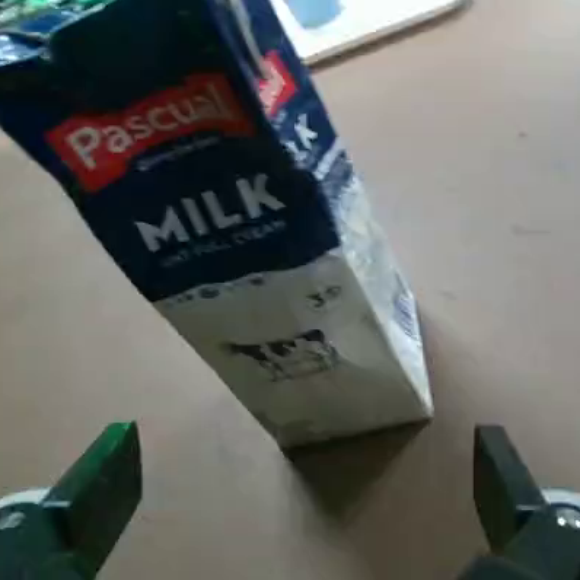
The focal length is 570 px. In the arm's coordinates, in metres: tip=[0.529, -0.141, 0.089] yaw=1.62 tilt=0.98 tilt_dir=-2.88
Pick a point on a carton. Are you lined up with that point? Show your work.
Carton: pixel (225, 245)
Spot straight below the gripper: (395, 541)
Offset right in the picture ≈ -0.017 m
Offset up in the picture ≈ 0.046 m
Picture right, in the arm's axes = (cos(yaw), sin(yaw)) = (cos(1.62), sin(1.62)) = (-0.049, 0.999)
Picture up, in the arm's axes = (-sin(yaw), cos(yaw)) = (-0.999, -0.049)
Move = offset right × picture right + offset up × picture up = -0.017 × (-0.049, 0.999) + 0.046 × (-0.999, -0.049) = (-0.045, -0.019) m
Goal = tip + move = (0.529, -0.141) + (-0.045, -0.019) = (0.484, -0.160) m
Distance to move = √((-0.045)² + (-0.019)²) = 0.049 m
Lined up (within 0.02 m)? 0.049 ≥ 0.02, so no
